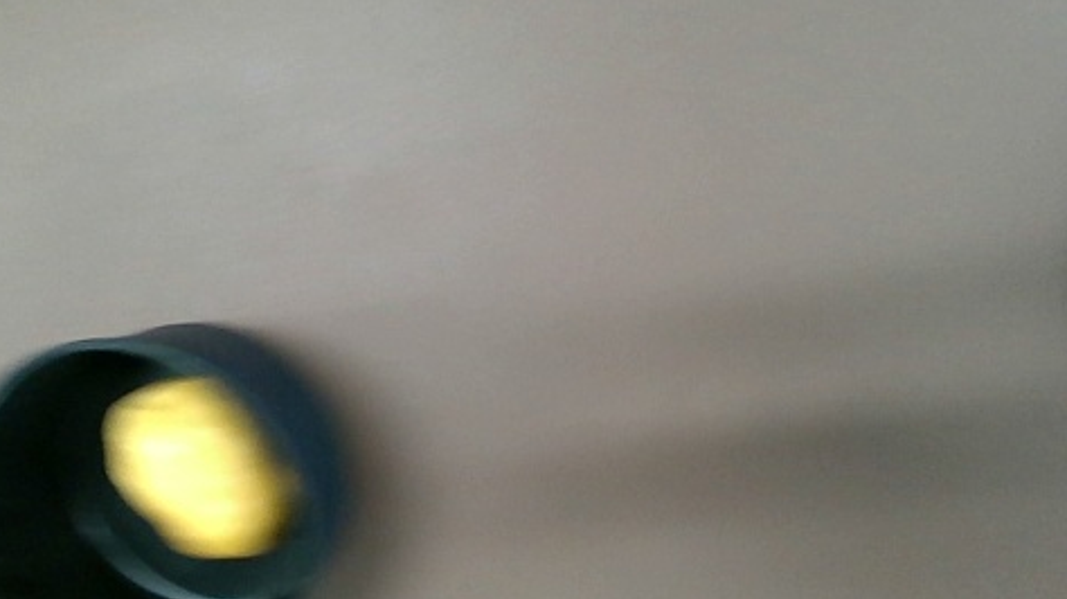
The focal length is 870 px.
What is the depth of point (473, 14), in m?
0.395
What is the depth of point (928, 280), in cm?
37.3
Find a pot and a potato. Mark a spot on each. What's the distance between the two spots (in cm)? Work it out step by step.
Pot: pixel (41, 568), depth ≈ 43.2 cm
Potato: pixel (199, 467), depth ≈ 40.9 cm
Offset in the image plane ≈ 10.1 cm
Depth offset = 43.2 − 40.9 = 2.3 cm
Distance = √(offset in the image plane² + depth offset²) = √(10.1² + 2.3²) = 10.4 cm
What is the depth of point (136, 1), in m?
0.423
